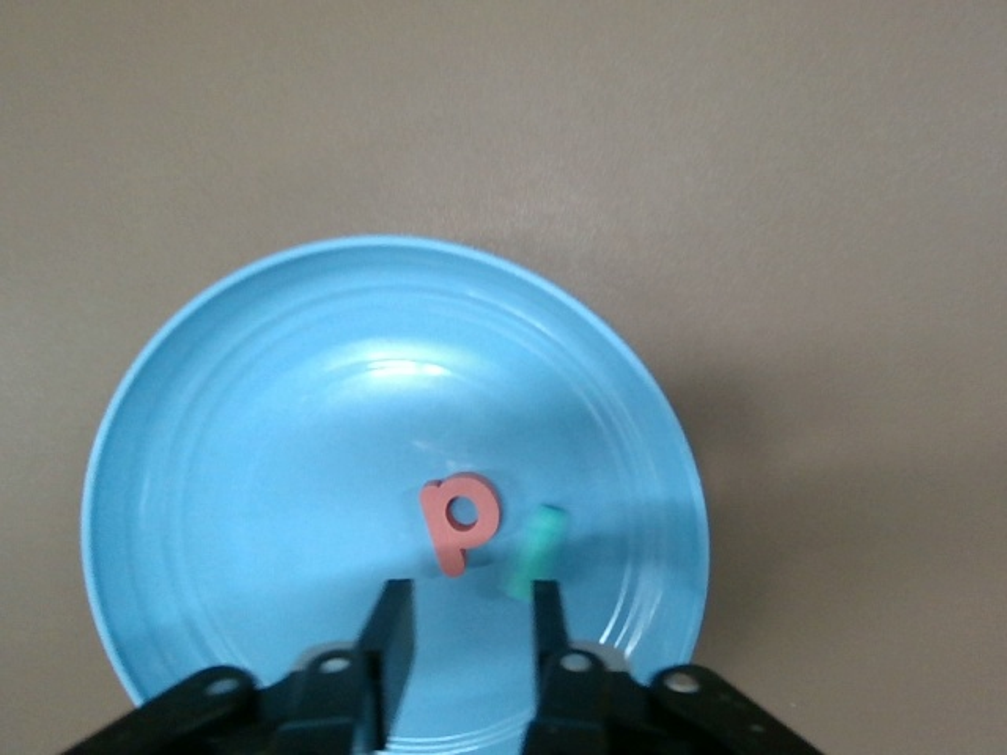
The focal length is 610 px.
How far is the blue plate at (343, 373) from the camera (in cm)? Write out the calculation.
Actual size ≈ 18.8 cm
Opposite edges: (98, 434), (707, 553)
Size in the image = sqrt((707 - 98)^2 + (553 - 434)^2) = 621 px
Distance = focal length * actual size / size in the image = 610 * 18.8 / 621 = 18.5 cm
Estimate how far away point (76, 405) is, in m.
0.22
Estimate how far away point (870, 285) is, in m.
0.20
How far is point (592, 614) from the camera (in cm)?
20.7
